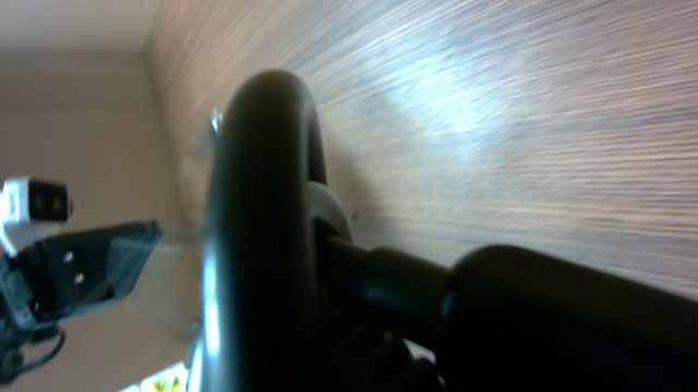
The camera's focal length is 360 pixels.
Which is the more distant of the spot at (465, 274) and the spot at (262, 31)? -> Checking the spot at (465, 274) against the spot at (262, 31), the farther from the camera turns out to be the spot at (262, 31).
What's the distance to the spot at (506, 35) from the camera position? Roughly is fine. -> The distance from the camera to the spot at (506, 35) comes out to 192 millimeters.
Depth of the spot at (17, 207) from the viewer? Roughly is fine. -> The scene depth at the spot at (17, 207) is 305 millimeters.
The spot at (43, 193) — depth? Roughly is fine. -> The spot at (43, 193) is at a depth of 328 millimeters.
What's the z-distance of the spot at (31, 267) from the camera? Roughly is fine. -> The spot at (31, 267) appears at a camera distance of 283 millimeters.
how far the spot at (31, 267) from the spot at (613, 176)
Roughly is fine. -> The spot at (613, 176) lies at a distance from the spot at (31, 267) of about 406 millimeters.
